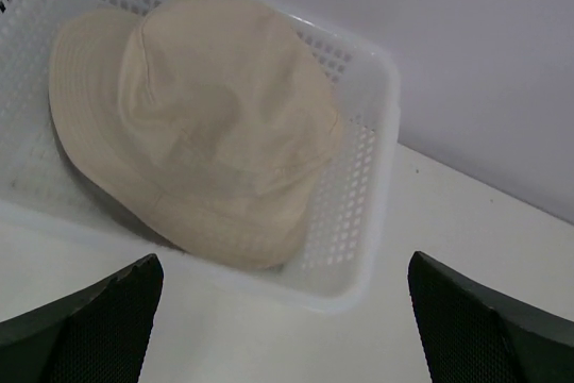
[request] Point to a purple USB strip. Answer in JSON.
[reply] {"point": null}
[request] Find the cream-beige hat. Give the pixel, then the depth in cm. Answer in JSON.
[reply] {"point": [200, 125], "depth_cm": 27.2}
